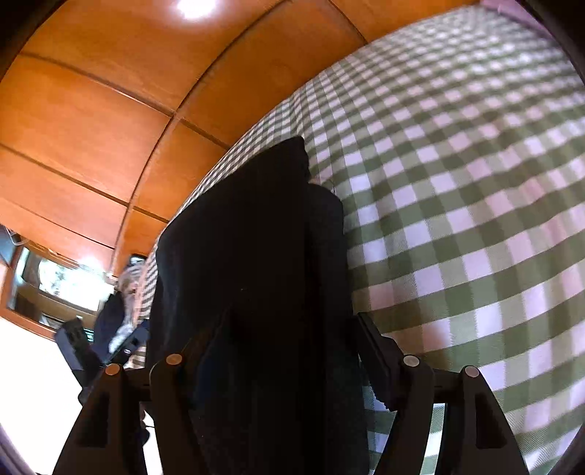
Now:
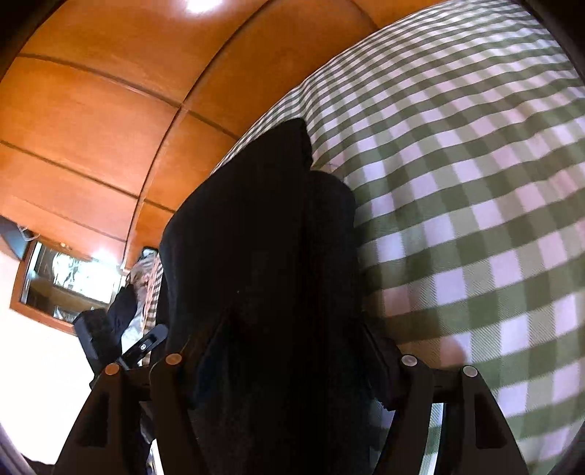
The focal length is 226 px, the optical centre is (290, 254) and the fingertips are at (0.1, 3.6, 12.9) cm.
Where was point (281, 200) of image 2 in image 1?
[280, 213]
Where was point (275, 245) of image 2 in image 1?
[276, 255]
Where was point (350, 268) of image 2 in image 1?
[341, 271]
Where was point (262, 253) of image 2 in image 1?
[263, 263]
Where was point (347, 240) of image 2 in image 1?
[337, 247]
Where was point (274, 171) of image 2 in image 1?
[273, 185]
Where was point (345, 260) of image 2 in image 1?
[338, 264]
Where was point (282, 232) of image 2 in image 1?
[282, 242]
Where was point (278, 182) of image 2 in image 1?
[276, 197]
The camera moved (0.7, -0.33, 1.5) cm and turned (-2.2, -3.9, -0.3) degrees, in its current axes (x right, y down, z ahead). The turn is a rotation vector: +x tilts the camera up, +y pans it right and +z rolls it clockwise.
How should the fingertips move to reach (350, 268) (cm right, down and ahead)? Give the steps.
In image 1: (341, 271)
Lens distortion: small
Corrected for the turn = (341, 271) rotated by (2.2, 3.9, 0.3) degrees = (357, 263)
Disparity in x = 357 − 350 = 7 px, too small to triangulate
Depth ≈ 10.9 cm
Right of the camera = (x − centre x) × depth ÷ focal length = (350 − 290) × 10.9 ÷ 226 = 2.9 cm
Down from the camera = (y − centre y) × depth ÷ focal length = (268 − 254) × 10.9 ÷ 226 = 0.7 cm
From the fingertips = (right, down, depth) − fingertips = (2.9, 0.7, 10.9) − (0.1, 3.6, 12.9) = (2.8, -2.9, -2.0) cm
Would closing now pinch that exact spot? no
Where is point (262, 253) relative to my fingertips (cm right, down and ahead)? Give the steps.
In image 1: (263, 263)
Lens distortion: small
Corrected for the turn = (263, 263) rotated by (2.2, 3.9, 0.3) degrees = (278, 254)
Disparity in x = 278 − 262 = 16 px
Pixels from centre = 278 − 290 = -12 px
Depth = (focal length × move right − pixels from centre × move ahead) ÷ disparity = (226 × 0.7 − (-12) × 1.5) ÷ 16 = (158.2 − (-18)) ÷ 16 = 176.2 ÷ 16 = 11.0 cm
Right of the camera = (x − centre x) × depth ÷ focal length = (262 − 290) × 11.0 ÷ 226 = -1.4 cm
Down from the camera = (y − centre y) × depth ÷ focal length = (253 − 254) × 11.0 ÷ 226 = 0.0 cm
From the fingertips = (right, down, depth) − fingertips = (-1.4, 0.0, 11.0) − (0.1, 3.6, 12.9) = (-1.5, -3.6, -1.9) cm
Would closing now pinch that exact spot? no
